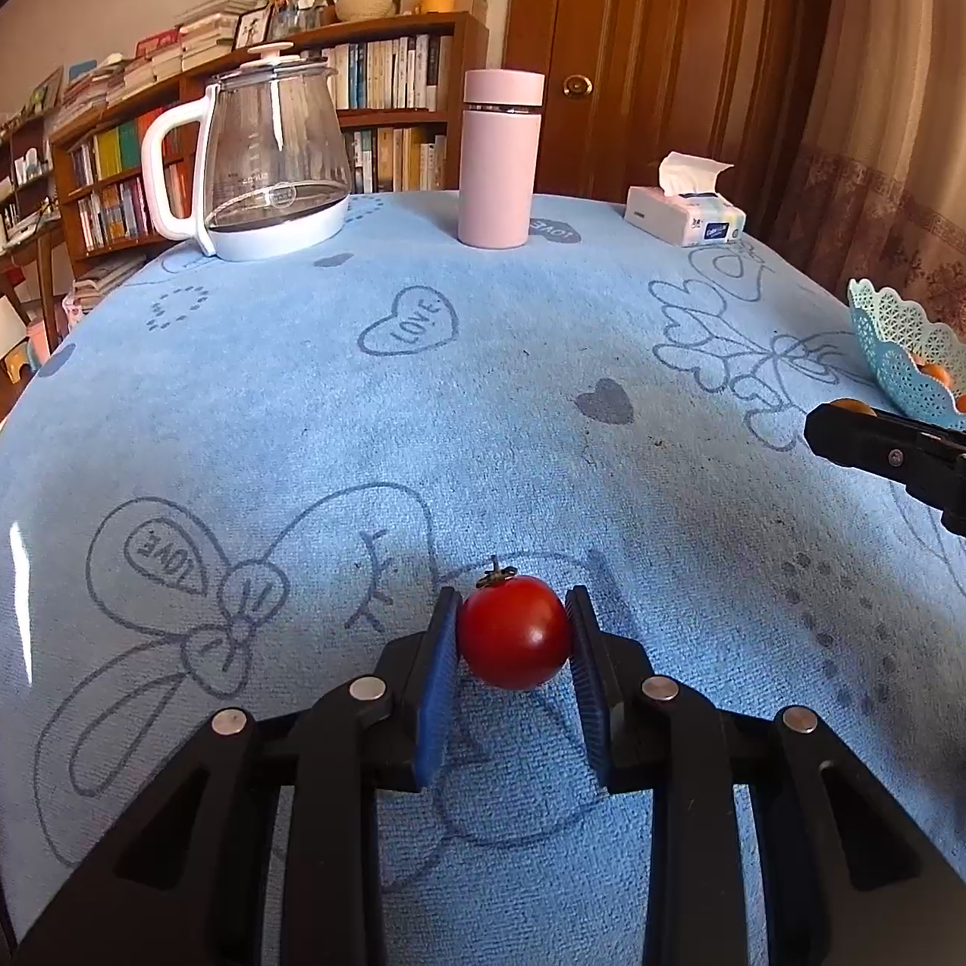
Would you mind estimating how wide the glossy red tomato is (cm)? A rough figure will do. Return JSON. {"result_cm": 3}
Quick one: depth of the pink flask (cm)? A rough figure will do. Return JSON. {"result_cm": 27}
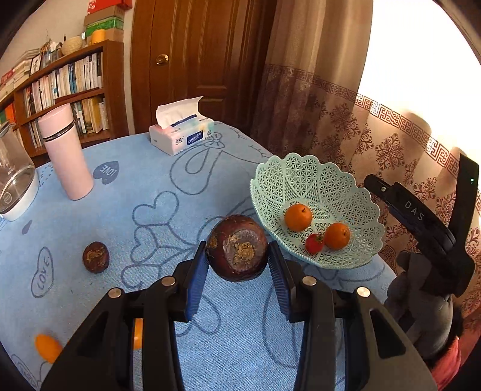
Would you mind estimating how wide the large dark brown round fruit at <236, 250> is (cm)? A rough figure will do. Return JSON. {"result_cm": 4}
Quick one: depth of the tissue pack (cm)? A rough figure will do. Return JSON. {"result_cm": 36}
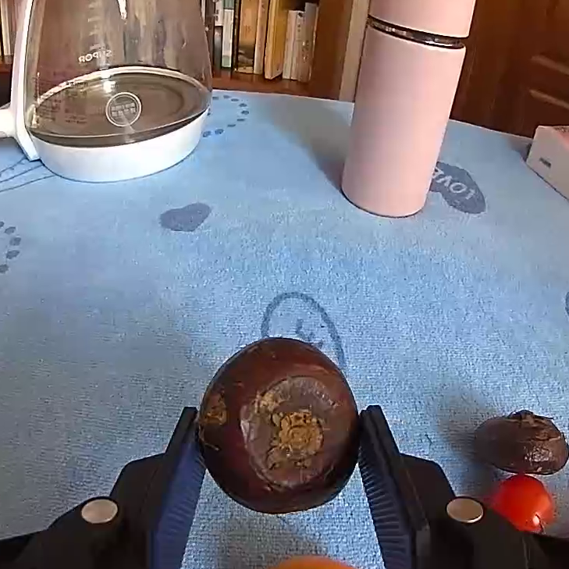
Quick one: depth of the cloth at <19, 336> (cm)? A rough figure will do. Return JSON. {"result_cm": 21}
